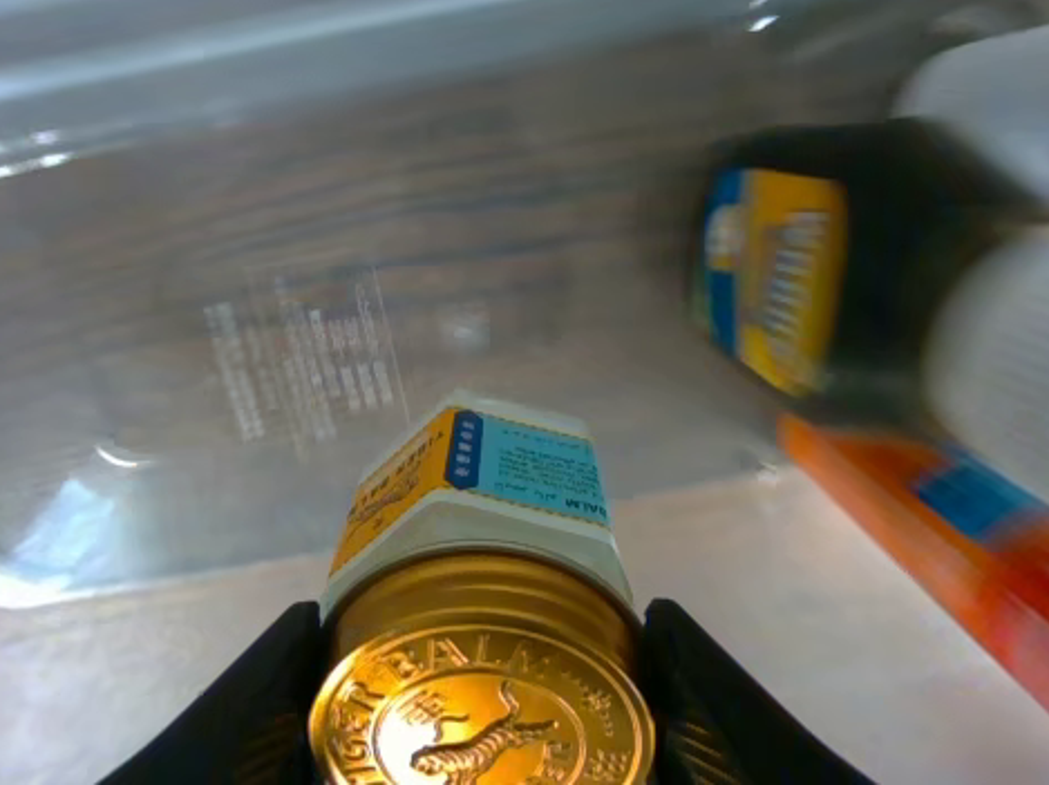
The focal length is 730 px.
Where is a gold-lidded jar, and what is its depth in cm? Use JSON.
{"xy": [477, 692], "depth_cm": 7.5}
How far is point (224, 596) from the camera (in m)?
0.20
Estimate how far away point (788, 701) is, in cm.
21.9
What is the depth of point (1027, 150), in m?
0.13
